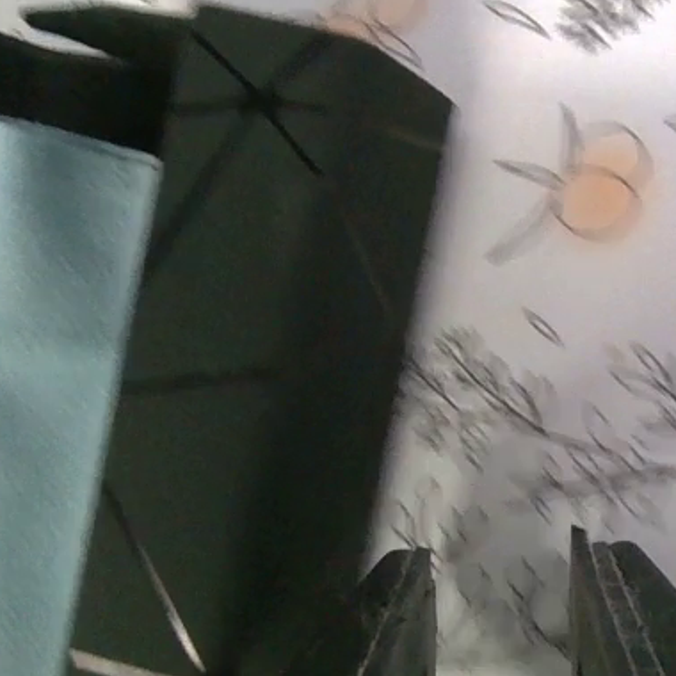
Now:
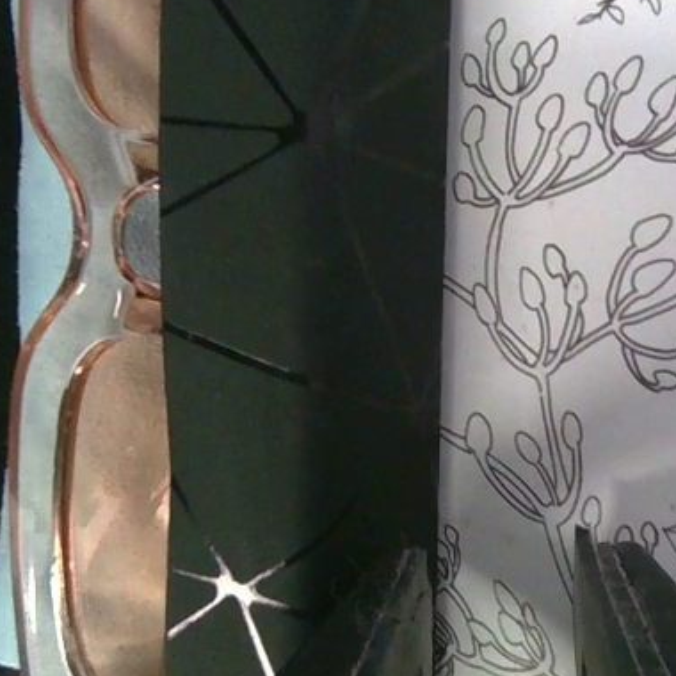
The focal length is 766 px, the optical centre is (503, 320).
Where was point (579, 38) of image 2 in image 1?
[506, 521]
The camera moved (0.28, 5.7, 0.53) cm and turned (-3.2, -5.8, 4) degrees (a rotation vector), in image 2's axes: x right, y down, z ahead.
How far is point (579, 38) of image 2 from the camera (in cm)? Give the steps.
Same point in image 1: (506, 521)
Lens distortion: small
Without the rotation = (506, 521) rotated by (3.2, 5.8, -4) degrees = (596, 474)
Disparity in y = 474 - 38 = 436 px
Pixels from centre = 474 - 320 = 154 px
Depth = (focal length * move down - pixels from centre * move ahead) / disparity = (766 * 5.7 - 154 * 0.53) / 436 = (4366.2 - 81.62) / 436 = 4284.58 / 436 = 9.8 cm
